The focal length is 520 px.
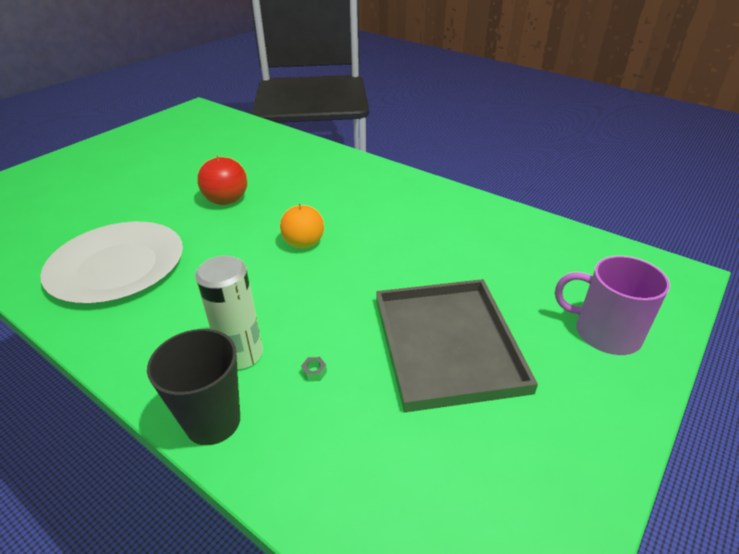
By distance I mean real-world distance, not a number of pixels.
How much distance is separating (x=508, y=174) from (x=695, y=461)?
1.526 m

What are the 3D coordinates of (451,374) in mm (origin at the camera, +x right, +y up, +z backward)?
(94, -113, -597)

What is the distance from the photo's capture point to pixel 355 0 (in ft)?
6.658

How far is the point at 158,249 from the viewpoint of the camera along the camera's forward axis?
78.4 centimetres

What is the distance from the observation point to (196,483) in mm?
502

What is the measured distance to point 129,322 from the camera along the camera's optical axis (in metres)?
0.673

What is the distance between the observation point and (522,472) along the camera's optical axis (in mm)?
506

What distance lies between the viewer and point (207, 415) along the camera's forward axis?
492 mm

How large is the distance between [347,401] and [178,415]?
17.7 centimetres

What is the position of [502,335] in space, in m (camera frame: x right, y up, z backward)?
(0.165, -0.073, -0.640)

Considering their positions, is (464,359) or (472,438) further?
(464,359)

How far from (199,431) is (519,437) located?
32.5 centimetres

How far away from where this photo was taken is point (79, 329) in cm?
66.4

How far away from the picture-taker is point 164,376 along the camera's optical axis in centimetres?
51.2

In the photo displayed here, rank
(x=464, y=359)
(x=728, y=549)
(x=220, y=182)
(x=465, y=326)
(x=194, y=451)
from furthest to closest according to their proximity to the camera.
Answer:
(x=728, y=549) > (x=220, y=182) > (x=465, y=326) > (x=464, y=359) > (x=194, y=451)

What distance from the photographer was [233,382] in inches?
19.58

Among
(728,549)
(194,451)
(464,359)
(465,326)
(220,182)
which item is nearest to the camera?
(194,451)

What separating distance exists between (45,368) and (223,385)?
139.5cm

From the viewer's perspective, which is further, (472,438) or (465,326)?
(465,326)

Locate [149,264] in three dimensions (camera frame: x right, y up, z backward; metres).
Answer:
(-0.324, 0.018, -0.761)

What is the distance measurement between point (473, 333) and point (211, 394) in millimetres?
327

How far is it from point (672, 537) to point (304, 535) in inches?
42.87

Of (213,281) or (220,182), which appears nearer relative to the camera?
(213,281)
